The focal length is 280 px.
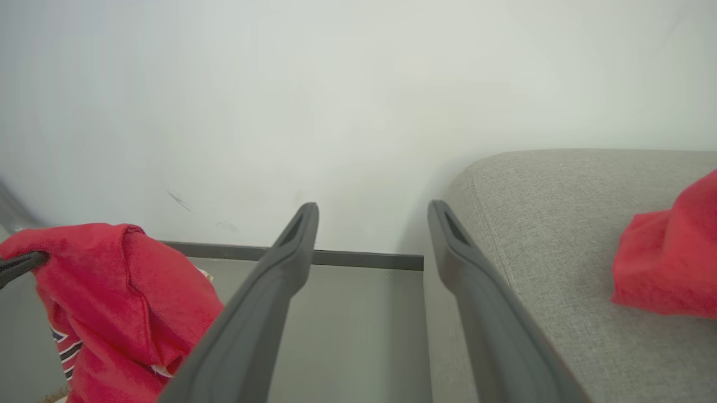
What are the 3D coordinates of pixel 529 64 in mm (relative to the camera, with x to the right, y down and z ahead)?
(210, -164, 333)

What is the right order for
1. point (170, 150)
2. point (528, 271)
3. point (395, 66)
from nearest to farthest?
point (528, 271) → point (395, 66) → point (170, 150)

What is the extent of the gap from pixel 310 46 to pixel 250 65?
8.8 cm

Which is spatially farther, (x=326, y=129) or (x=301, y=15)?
(x=326, y=129)

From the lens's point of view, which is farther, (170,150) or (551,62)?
(170,150)

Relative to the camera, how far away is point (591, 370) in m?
0.14

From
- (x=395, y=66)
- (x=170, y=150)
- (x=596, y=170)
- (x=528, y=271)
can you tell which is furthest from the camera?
(x=170, y=150)

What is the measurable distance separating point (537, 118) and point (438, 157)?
0.455ft

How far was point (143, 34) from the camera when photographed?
1.177 ft

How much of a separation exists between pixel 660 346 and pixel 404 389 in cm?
37.6

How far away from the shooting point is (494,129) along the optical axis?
1.268ft

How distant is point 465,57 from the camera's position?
1.107ft

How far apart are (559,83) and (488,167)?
0.475ft

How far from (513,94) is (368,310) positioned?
0.44 metres

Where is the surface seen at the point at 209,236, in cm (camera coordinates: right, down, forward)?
(-31.4, 8.2, 59.0)

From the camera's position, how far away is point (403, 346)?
0.48 m

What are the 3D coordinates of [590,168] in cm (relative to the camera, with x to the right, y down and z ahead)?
(25.2, -3.2, 29.3)

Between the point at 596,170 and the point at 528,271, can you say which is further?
the point at 596,170

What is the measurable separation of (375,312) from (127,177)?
538mm

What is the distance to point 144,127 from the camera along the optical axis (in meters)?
0.44

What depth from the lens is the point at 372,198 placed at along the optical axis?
484 mm

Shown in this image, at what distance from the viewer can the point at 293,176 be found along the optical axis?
47.4 cm

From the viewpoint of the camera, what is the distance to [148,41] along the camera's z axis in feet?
1.19
